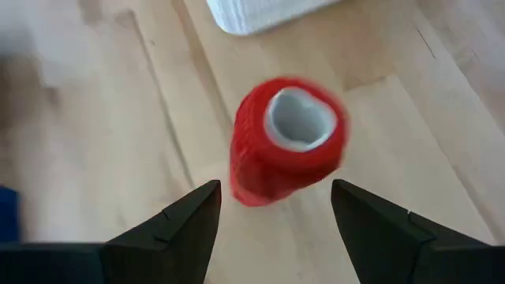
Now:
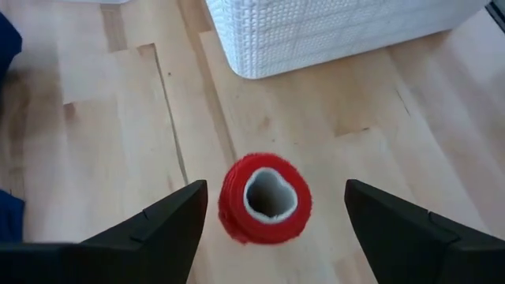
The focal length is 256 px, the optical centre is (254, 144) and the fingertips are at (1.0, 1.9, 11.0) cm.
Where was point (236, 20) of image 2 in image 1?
out of view
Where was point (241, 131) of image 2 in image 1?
[236, 95]
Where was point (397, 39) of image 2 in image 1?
out of view
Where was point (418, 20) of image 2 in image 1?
out of view
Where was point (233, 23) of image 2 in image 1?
out of view
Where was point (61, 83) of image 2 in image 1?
[39, 66]
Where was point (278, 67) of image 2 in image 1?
[271, 15]
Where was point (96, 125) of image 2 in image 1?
[81, 107]
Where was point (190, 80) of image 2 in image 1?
[175, 46]
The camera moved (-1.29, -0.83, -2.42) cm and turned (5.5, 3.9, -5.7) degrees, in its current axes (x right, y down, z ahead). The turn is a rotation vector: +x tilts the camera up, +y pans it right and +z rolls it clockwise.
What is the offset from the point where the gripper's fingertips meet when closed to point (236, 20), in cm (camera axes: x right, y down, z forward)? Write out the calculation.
Same point in image 1: out of view, so can't triangulate
Depth ≈ 16.3 cm
Right of the camera = (x - centre x) * depth / focal length = (236 - 254) * 16.3 / 256 = -1.1 cm
Down from the camera = (y - centre y) * depth / focal length = (20 - 144) * 16.3 / 256 = -7.9 cm
Offset = (right, down, depth) - fingertips = (-1.1, -7.9, 16.3) - (1.0, 1.9, 11.0) = (-2.1, -9.8, 5.3) cm
Between the fingers? no
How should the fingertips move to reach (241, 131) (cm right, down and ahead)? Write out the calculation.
Same point in image 1: (236, 95)
Lens distortion: small
Corrected for the turn = (236, 95) rotated by (-5.5, -3.9, 5.7) degrees = (222, 117)
Disparity in x = 222 - 241 = -19 px
Pixels from centre = 222 - 254 = -32 px
Depth = (focal length * move right - pixels from centre * move ahead) / disparity = (256 * (-1.29) - (-32) * (-2.42)) / (-19) = (-330.24 - 77.44) / (-19) = -407.68 / (-19) = 21.5 cm
Right of the camera = (x - centre x) * depth / focal length = (241 - 254) * 21.5 / 256 = -1.1 cm
Down from the camera = (y - centre y) * depth / focal length = (131 - 144) * 21.5 / 256 = -1.1 cm
Offset = (right, down, depth) - fingertips = (-1.1, -1.1, 21.5) - (1.0, 1.9, 11.0) = (-2.1, -3.0, 10.5) cm
Between the fingers? no
